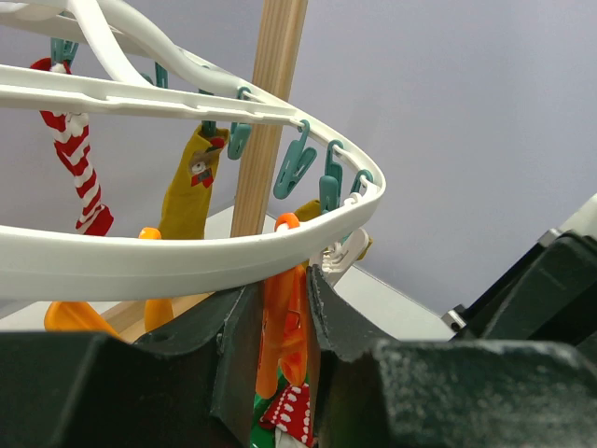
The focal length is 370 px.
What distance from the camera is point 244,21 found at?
2.280 ft

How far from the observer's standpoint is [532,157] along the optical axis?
25.12 inches

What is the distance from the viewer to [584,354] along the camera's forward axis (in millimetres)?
164

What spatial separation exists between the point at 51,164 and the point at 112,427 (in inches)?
24.83

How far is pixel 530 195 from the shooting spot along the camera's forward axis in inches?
26.07

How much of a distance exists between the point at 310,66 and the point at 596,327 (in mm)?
747

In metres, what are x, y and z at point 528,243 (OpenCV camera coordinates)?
(0.443, 0.028, 0.694)

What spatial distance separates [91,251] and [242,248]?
43mm

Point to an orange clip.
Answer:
(284,322)

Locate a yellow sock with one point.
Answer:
(192,186)

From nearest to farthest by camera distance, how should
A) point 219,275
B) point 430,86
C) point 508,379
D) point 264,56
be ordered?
point 508,379 < point 219,275 < point 264,56 < point 430,86

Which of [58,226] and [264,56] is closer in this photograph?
[264,56]

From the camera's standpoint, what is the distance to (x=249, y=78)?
0.78m

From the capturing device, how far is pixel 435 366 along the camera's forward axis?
0.109ft

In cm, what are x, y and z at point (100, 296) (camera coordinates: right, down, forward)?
(-5.3, 1.8, 9.9)

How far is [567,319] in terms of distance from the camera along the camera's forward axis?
0.17 meters

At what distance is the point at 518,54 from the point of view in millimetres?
597

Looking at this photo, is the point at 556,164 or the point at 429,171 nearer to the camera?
the point at 556,164

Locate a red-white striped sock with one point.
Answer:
(79, 176)

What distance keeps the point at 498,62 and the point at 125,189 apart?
2.273ft
